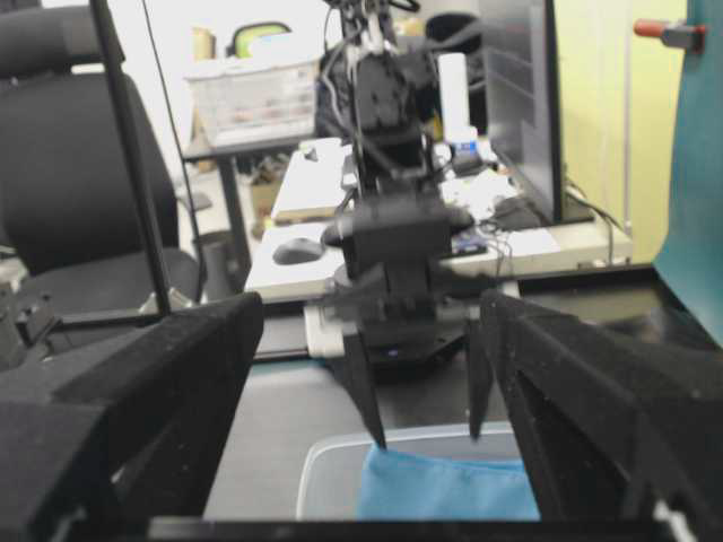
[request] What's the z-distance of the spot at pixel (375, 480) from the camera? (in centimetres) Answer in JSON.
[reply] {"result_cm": 51.0}
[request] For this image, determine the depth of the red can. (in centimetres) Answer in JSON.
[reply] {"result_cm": null}
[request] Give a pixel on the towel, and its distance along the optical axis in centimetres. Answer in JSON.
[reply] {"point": [452, 491], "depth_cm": 49.5}
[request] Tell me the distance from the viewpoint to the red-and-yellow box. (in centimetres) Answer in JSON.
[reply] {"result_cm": null}
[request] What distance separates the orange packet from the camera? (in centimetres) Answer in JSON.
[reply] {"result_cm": null}
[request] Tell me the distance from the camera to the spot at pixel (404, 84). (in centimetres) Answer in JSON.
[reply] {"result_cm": 55.4}
